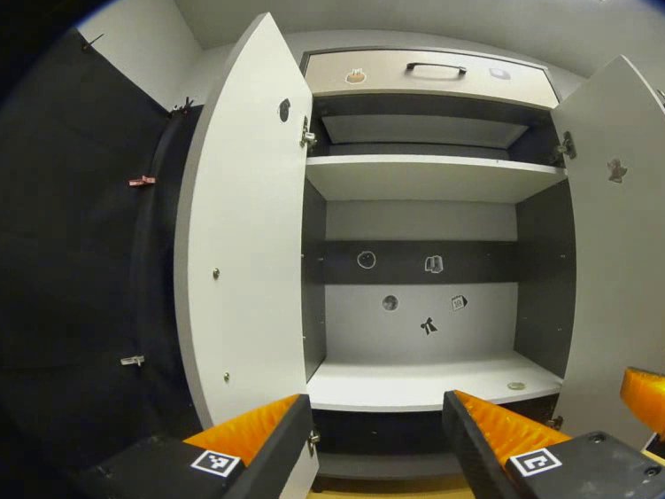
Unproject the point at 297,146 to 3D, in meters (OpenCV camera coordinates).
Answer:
(-0.059, -0.180, 0.413)

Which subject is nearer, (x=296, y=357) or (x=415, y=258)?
(x=296, y=357)

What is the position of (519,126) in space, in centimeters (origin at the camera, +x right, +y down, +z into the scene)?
(41.6, -33.8, 49.4)

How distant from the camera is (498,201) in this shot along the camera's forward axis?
0.63 meters

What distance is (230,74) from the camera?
20.0 cm

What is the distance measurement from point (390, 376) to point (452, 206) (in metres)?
0.51

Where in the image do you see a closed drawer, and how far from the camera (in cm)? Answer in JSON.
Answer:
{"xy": [431, 74], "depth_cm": 43.3}

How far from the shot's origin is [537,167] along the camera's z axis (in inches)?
15.38

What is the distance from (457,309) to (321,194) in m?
0.48

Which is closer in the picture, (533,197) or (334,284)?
(533,197)

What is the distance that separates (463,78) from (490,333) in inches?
27.68

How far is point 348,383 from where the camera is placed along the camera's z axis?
498mm

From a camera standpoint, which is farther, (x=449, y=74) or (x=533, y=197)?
(x=533, y=197)

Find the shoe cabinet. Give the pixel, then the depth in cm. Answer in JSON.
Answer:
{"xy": [422, 384], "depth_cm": 46.5}

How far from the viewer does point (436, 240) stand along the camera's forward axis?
0.70 meters

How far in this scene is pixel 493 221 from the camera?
0.68m

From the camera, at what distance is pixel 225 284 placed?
23.0 centimetres

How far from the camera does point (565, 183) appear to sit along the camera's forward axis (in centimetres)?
38.0

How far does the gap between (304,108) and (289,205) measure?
205 millimetres
